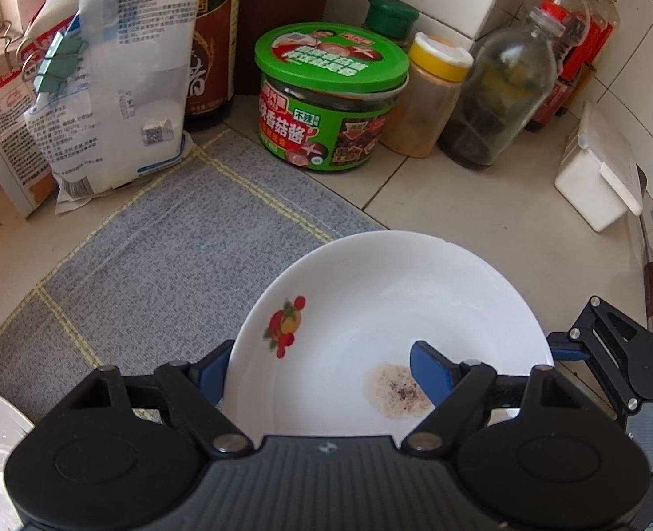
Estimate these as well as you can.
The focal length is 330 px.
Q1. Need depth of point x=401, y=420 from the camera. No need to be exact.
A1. 6 inches

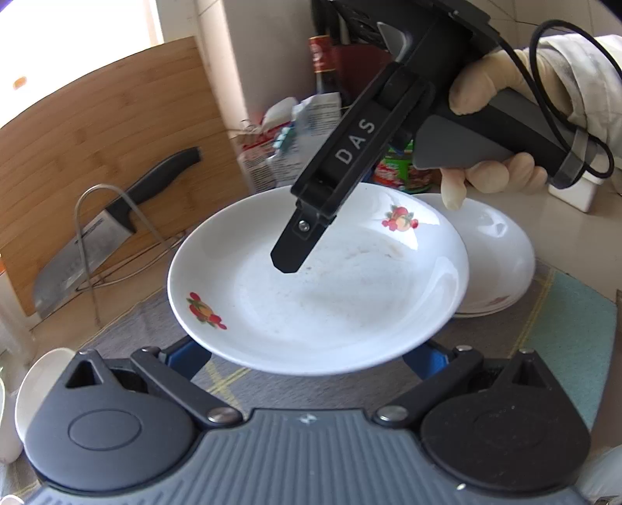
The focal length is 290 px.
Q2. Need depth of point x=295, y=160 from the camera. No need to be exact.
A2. 15 inches

